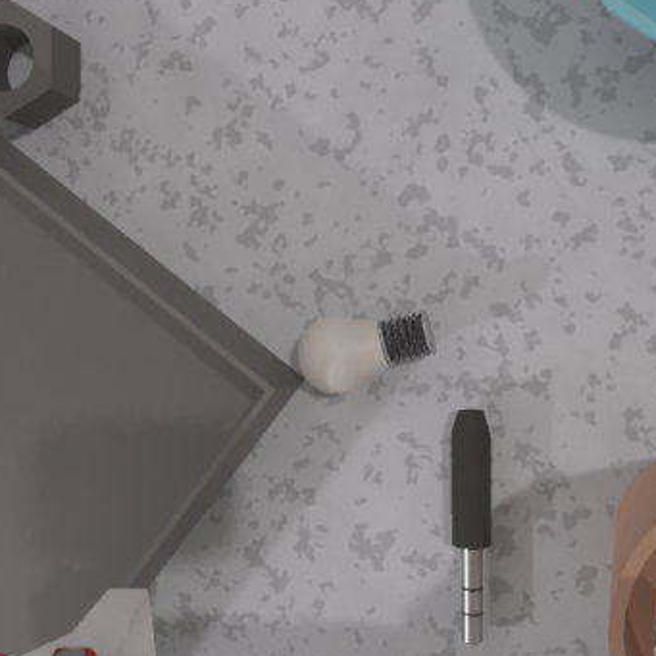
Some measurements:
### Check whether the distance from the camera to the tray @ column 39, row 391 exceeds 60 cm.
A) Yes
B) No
B

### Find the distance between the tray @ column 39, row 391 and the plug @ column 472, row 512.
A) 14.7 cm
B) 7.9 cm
A

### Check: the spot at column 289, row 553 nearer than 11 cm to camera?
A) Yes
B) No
B

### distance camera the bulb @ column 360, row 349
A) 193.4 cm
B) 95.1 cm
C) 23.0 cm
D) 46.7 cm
C

